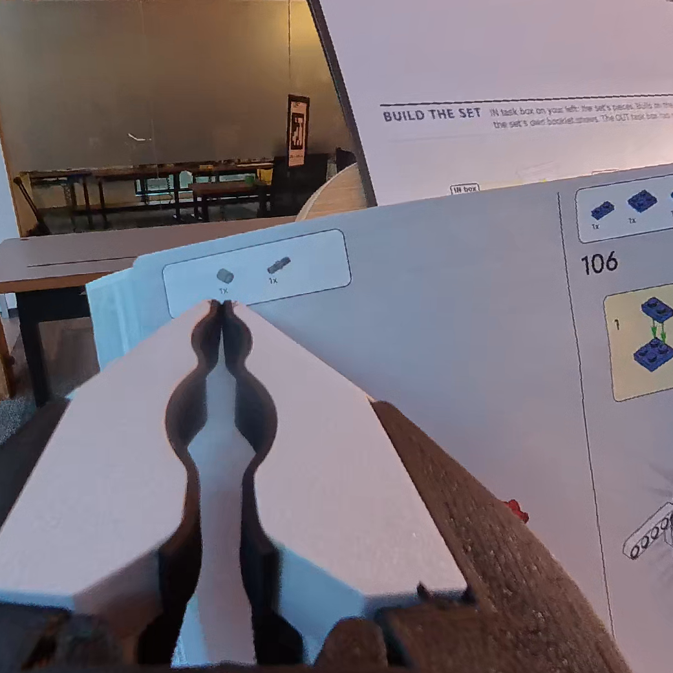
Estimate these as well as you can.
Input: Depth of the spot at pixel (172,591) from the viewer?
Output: approx. 0.07 metres
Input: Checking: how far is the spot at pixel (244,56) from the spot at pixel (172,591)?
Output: approx. 3.69 metres
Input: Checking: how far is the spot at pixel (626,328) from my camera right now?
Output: approx. 0.20 metres
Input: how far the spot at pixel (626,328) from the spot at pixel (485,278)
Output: approx. 0.05 metres
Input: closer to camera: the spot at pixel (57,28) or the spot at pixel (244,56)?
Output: the spot at pixel (57,28)
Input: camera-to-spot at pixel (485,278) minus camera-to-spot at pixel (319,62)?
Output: approx. -3.24 metres
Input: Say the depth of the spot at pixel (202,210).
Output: approx. 3.46 metres
